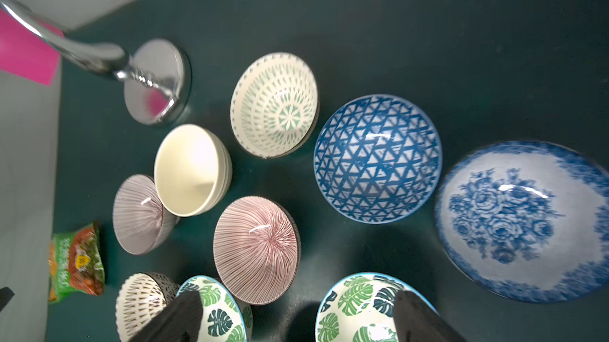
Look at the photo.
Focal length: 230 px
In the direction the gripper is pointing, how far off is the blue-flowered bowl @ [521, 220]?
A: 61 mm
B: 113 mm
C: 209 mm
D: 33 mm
B
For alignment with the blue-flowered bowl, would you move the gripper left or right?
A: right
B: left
A
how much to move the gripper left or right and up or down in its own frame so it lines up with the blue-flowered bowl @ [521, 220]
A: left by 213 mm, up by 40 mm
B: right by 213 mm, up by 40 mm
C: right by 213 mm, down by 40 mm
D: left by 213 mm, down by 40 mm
C
